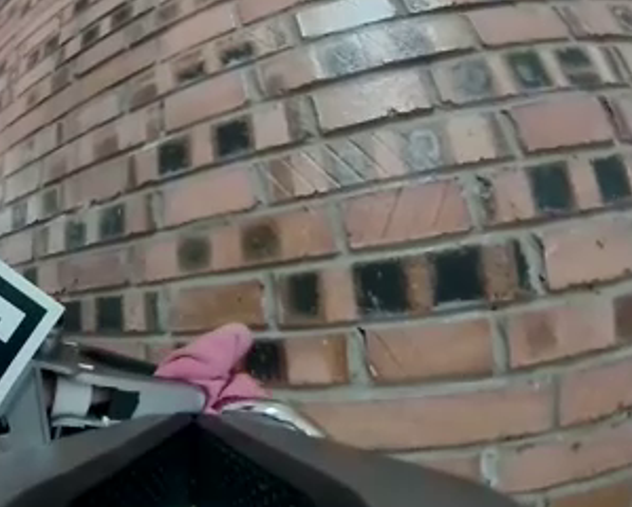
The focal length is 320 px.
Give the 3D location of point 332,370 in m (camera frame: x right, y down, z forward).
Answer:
(0.019, 0.108, 0.299)

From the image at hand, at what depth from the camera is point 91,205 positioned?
0.355 meters

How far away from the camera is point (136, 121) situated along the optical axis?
35.9cm

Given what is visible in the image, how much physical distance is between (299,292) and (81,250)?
0.302 m

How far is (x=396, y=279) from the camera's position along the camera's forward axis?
0.990 feet

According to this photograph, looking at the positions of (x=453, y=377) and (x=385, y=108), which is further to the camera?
(x=385, y=108)

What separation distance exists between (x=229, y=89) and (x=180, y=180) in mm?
124

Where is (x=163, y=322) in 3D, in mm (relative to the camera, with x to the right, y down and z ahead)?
(-166, 79, 324)

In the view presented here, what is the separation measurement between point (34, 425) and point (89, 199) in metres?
0.345

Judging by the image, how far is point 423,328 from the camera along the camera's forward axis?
0.294 meters

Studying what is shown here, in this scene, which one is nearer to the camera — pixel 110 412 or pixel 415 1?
pixel 110 412

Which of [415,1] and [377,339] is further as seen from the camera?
[415,1]

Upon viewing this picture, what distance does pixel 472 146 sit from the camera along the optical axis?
1.004 feet

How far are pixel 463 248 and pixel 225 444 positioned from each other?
0.272 m

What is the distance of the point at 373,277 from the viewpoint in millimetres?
304

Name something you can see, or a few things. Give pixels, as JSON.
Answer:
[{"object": "cloth", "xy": [208, 355]}]

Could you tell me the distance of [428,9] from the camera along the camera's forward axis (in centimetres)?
32.6

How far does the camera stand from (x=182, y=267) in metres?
0.328
